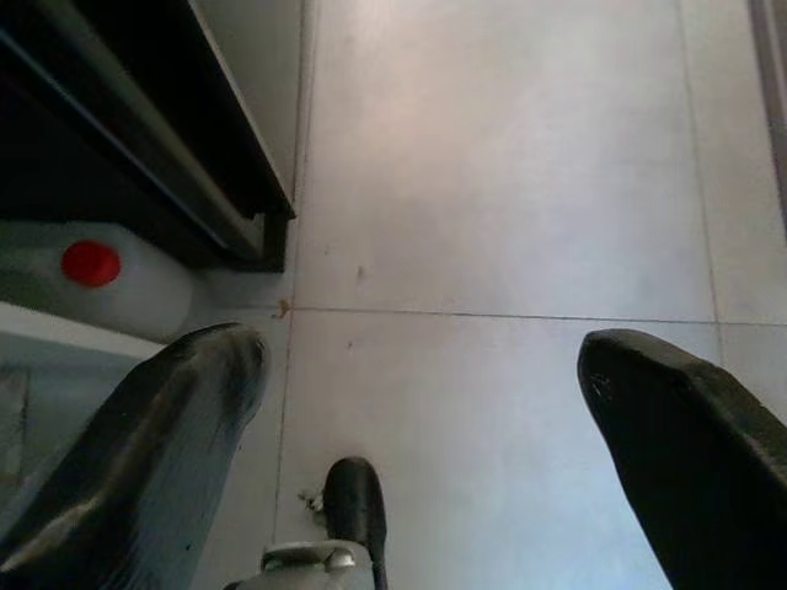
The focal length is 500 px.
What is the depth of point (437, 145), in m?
0.748
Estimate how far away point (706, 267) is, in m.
0.714
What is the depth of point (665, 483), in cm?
7.7
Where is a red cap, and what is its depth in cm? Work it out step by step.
Position in the image: (105, 277)
Edges: (86, 287), (96, 241)
Size in pixels = √((96 − 86)² + (287 − 241)²) = 47 px
Real size ≈ 4.4 cm
Depth = focal length × real size / size in pixels = 500 × 4.4 / 47 = 46.8 cm
